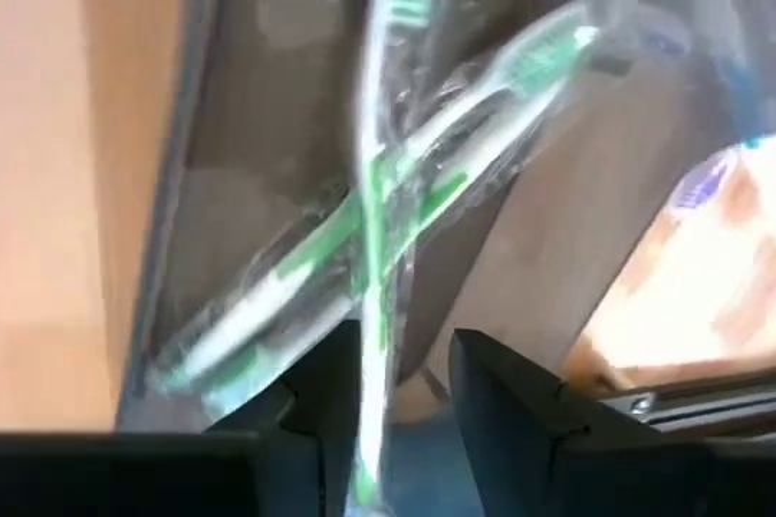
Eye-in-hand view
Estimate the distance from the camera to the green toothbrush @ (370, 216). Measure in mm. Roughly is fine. Approx. 164 millimetres
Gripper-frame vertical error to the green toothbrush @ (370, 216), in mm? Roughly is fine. 12 millimetres up
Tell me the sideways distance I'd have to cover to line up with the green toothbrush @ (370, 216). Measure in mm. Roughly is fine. 8 millimetres to the left
